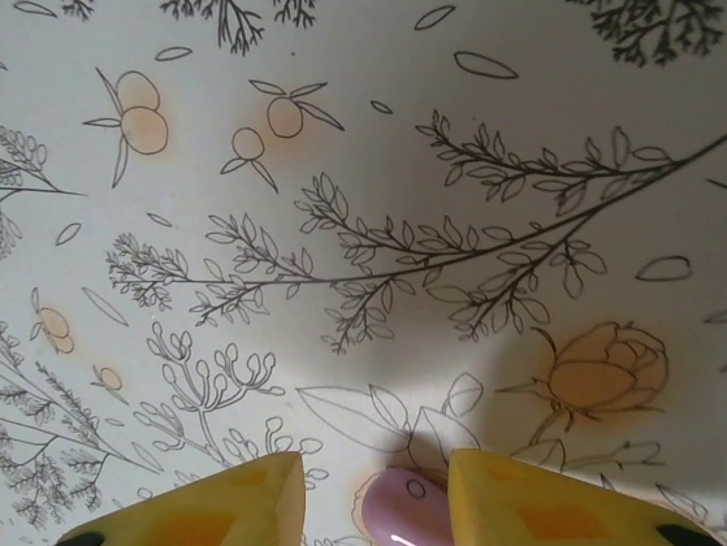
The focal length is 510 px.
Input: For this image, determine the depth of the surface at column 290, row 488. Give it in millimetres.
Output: 82
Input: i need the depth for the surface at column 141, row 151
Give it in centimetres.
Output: 9.9
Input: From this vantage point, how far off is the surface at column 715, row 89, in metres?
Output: 0.062
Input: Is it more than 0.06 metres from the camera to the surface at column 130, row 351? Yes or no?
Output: Yes
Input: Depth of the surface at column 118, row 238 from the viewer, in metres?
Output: 0.110
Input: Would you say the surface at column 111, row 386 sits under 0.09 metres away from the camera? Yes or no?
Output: No
